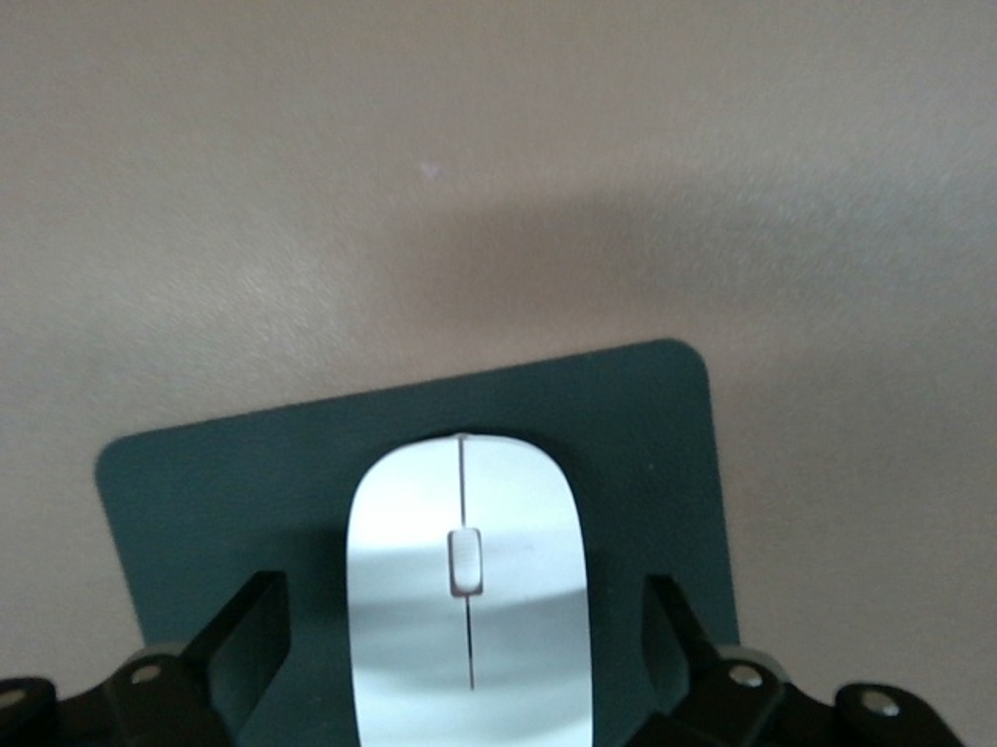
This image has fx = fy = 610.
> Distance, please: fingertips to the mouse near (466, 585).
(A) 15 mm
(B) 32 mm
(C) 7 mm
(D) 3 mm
B
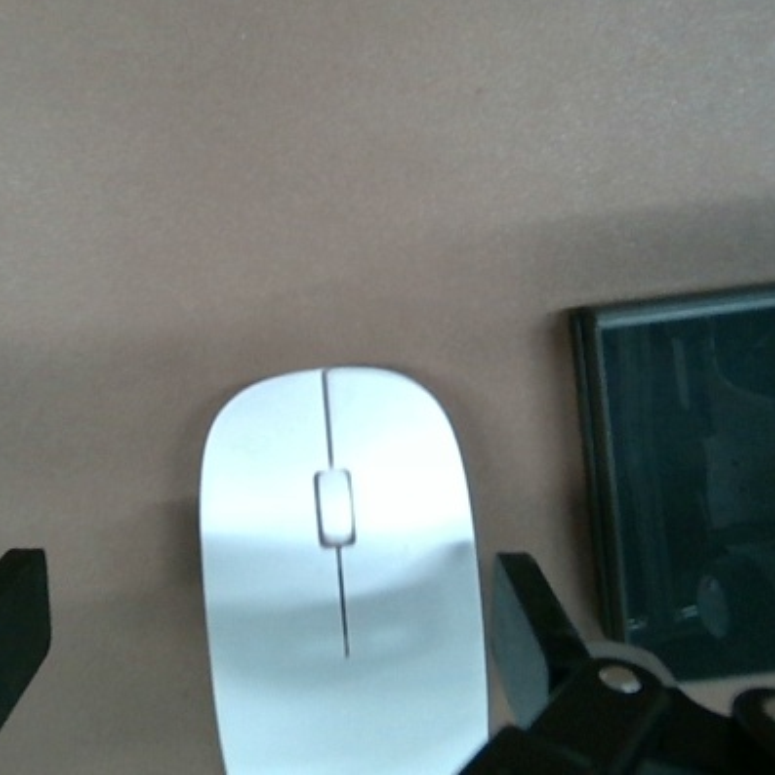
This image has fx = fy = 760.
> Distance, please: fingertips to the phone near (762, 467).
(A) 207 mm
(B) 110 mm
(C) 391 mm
B
